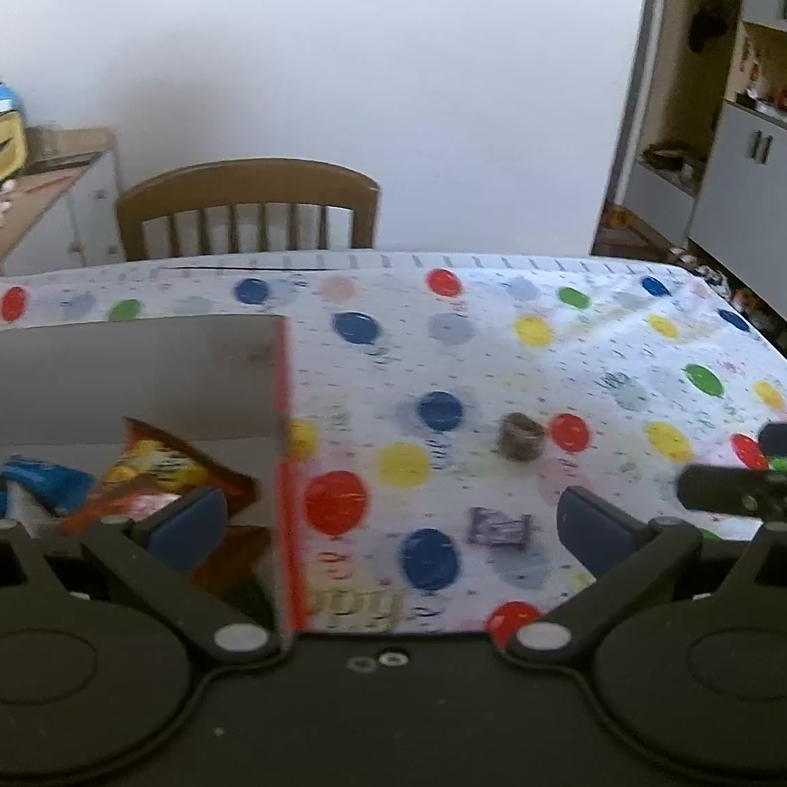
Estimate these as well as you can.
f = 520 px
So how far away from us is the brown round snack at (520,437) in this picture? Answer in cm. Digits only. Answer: 35.3
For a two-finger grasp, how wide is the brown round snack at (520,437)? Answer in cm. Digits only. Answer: 3.4
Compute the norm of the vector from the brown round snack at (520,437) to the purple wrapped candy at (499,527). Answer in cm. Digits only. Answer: 6.9
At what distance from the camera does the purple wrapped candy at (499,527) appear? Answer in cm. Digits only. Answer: 31.4
